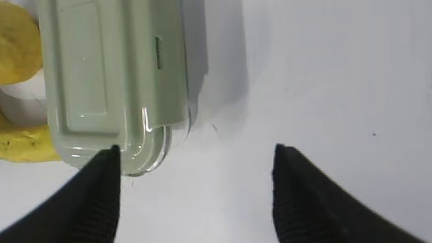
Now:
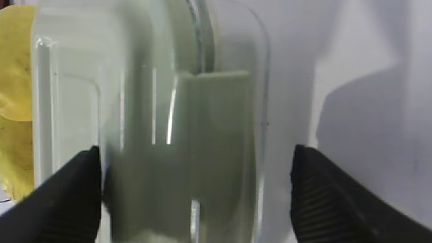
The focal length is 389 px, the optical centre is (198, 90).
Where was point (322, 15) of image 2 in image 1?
out of view
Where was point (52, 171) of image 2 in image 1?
[62, 70]
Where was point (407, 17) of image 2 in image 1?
out of view
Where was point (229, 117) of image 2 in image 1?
[168, 1]
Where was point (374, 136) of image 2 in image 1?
[233, 14]
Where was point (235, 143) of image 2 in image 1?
[172, 14]
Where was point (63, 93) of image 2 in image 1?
[69, 17]
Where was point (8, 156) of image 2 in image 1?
out of view
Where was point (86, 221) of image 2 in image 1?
on the gripper
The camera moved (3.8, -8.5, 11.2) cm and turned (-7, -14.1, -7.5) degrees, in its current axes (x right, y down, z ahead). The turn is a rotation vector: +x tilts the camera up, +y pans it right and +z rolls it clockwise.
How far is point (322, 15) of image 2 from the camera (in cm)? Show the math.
Match in image 1: out of view, so can't triangulate
Depth ≈ 12.5 cm
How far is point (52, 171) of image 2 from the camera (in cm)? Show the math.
Match in image 1: (62, 70)
Lens distortion: small
Without the rotation = (62, 70) rotated by (7, 14.1, 7.5) degrees = (168, 13)
Shift in y = 13 - 171 = -158 px
Pixels from centre = 13 - 90 = -77 px
Depth = (focal length × move down - pixels from centre × move ahead) / shift = (389 × (-8.5) - (-77) × 11.2) / (-158) = (-3306.5 - (-862.4)) / (-158) = -2444.1 / (-158) = 15.5 cm
